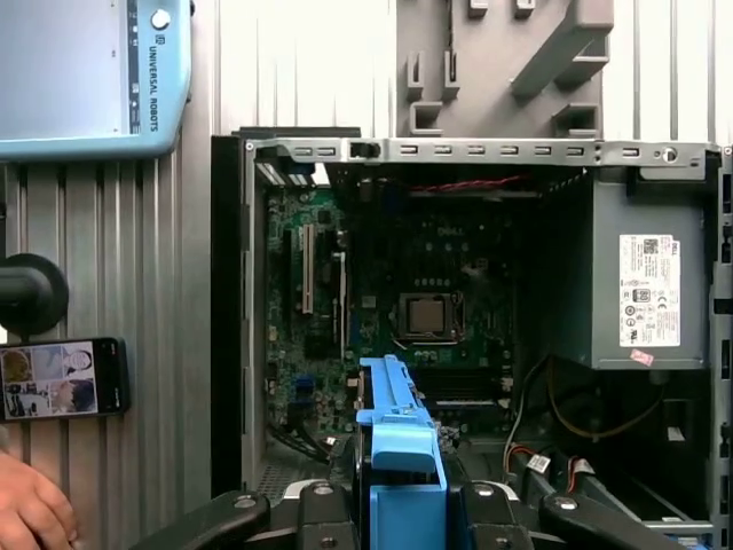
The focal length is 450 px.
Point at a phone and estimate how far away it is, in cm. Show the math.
Position in the image: (67, 378)
Opposite edges: (61, 341), (67, 417)
Size in pixels = sqrt((67 - 61)^2 + (417 - 341)^2) = 76 px
Physical size ≈ 7.7 cm
Distance from the camera = focal length * physical size / size in pixels = 450 * 7.7 / 76 = 45.6 cm
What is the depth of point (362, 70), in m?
0.46
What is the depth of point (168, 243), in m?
0.46
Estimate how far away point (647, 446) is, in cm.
38.9
